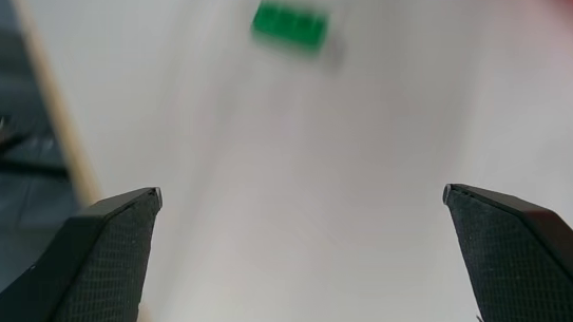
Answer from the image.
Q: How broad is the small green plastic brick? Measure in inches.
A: roughly 0.7 in
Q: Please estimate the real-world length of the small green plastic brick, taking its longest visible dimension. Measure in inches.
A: roughly 1.4 in
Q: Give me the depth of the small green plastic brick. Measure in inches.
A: roughly 7.6 in
